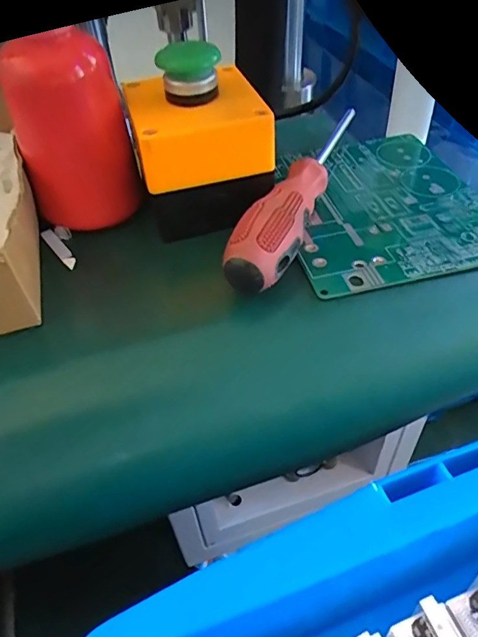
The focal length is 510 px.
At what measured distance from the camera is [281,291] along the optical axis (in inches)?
10.15

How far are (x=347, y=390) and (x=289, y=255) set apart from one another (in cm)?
7.4

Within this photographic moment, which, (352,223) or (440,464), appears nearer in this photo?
(440,464)

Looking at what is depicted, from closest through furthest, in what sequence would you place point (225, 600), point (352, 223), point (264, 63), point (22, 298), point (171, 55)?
point (225, 600) < point (22, 298) < point (171, 55) < point (352, 223) < point (264, 63)

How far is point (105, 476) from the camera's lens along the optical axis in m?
0.240

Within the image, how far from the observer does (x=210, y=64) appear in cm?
27.0

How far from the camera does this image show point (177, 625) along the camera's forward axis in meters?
0.211

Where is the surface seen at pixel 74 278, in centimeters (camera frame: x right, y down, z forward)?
(-9.3, -2.3, 28.8)

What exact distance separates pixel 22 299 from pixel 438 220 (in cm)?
22.9

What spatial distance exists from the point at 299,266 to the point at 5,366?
15.6 cm

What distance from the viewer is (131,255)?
29.6cm

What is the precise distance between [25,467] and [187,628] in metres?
0.102

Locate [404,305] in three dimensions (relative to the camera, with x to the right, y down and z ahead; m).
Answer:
(0.084, -0.006, 0.256)

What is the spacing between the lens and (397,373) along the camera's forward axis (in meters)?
0.259

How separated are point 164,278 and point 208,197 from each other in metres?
0.054

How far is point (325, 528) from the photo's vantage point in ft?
0.766

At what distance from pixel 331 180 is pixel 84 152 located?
0.153 meters

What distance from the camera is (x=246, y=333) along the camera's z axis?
0.256 meters

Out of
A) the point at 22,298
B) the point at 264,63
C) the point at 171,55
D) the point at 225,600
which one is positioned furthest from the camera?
the point at 264,63

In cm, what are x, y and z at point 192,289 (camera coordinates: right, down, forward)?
(-2.7, -1.7, 29.5)

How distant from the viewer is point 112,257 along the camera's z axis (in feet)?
0.971

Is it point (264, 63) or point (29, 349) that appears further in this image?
point (264, 63)

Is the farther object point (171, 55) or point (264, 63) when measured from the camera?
point (264, 63)
